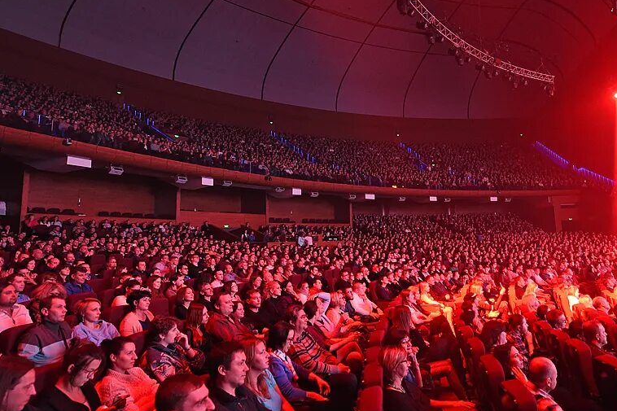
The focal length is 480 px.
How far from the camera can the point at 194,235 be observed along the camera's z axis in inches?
689

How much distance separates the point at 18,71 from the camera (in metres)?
17.0

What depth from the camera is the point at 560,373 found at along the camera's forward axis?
4.60 meters

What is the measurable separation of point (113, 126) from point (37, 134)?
3648 mm

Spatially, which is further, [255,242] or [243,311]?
[255,242]

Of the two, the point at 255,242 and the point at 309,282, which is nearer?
the point at 309,282

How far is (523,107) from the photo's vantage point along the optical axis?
26.3 meters

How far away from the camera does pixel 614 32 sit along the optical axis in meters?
18.2

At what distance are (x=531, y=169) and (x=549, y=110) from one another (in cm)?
370

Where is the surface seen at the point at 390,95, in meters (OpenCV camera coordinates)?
(4.31, -5.70, 24.34)

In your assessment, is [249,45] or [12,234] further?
[249,45]

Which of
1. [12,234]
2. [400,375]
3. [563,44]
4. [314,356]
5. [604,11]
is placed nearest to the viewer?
[400,375]

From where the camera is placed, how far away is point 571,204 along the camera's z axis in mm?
24787

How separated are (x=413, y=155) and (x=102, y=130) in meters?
15.9

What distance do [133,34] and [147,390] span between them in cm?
1601

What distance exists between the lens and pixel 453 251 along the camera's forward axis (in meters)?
18.3

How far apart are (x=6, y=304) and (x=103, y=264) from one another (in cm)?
661

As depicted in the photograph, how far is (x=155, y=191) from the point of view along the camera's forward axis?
19.6 meters

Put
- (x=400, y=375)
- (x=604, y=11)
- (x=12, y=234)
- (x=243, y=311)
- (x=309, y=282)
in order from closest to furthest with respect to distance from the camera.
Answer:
1. (x=400, y=375)
2. (x=243, y=311)
3. (x=309, y=282)
4. (x=12, y=234)
5. (x=604, y=11)

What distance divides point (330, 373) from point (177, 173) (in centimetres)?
1399

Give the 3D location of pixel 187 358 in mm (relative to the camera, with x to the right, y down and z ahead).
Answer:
(-980, 1289, 4358)

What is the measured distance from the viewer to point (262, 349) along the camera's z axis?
3.16 m

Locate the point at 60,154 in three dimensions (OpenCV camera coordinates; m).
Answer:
(-6.54, -1.42, 14.31)
